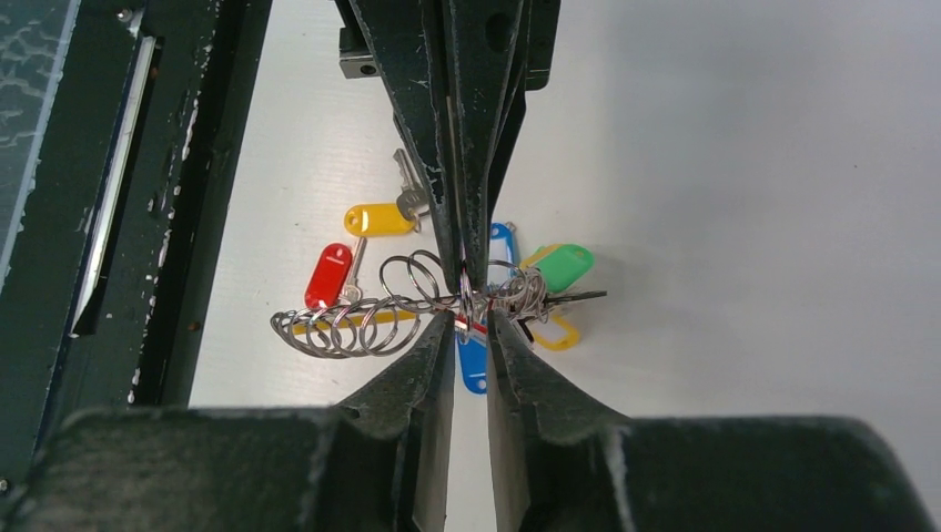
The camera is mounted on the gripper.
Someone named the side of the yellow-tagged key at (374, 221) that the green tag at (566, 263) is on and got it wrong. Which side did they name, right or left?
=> Left
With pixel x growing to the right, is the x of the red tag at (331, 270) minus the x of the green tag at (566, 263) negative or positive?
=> Negative
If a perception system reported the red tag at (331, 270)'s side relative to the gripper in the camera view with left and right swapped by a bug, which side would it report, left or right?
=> Right
